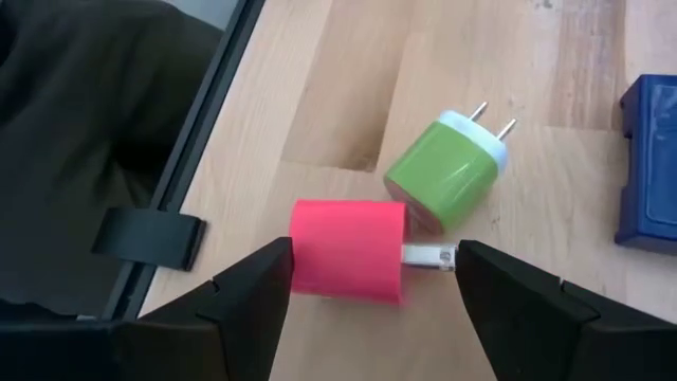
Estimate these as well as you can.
**Question:** If you had to point to where the green-and-white plug block at <444, 168> is, would you point right or left of centre?
A) right
B) left
**Answer:** A)

**Question:** In standard image coordinates, where y grows downward, which of the blue block at <646, 159> or the pink block at <349, 252> has the larger y value?
A) the pink block
B) the blue block
**Answer:** A)

**Question:** Picture this frame reflected across its horizontal center line. On which side of the green-and-white plug block at <444, 168>, right or left, does the blue block at <646, 159> land?
A) left
B) right
**Answer:** B)

**Question:** Which object has less sideways clearance from the picture's right border, the blue block at <646, 159> or the pink block at <349, 252>?
A) the blue block
B) the pink block
**Answer:** A)

**Question:** If this image loads line by line from the bottom up, which of the pink block at <349, 252> or the green-and-white plug block at <444, 168> appears on screen first?
A) the pink block
B) the green-and-white plug block
**Answer:** A)

